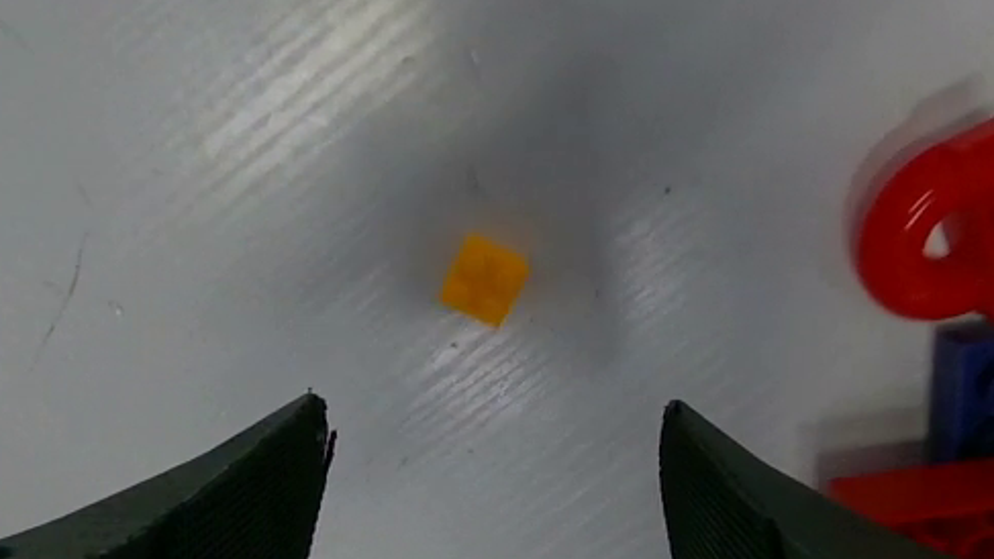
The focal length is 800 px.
To push the red brick at x=984, y=509 out of the shot without it ever being centred, should the camera turn right or left? Answer: left
Is the tiny orange lego at x=486, y=280 the wrong answer to 'which is more to the right in this image, the tiny orange lego at x=486, y=280 or the red curved lego at x=954, y=223?' Answer: yes
Between saying the red curved lego at x=954, y=223 is on the photo's right and saying it is on the photo's left, which is accurate, the second or the first? Answer: the first
Which half of the picture would contain the red brick at x=984, y=509, left or right, after a flip that keeps the left and right edges where they are? Answer: right
To drag a selection box from the center of the red curved lego at x=954, y=223 to the center of the red brick at x=984, y=509 in top-origin pixel coordinates, would the y displacement be negative or positive? Answer: positive
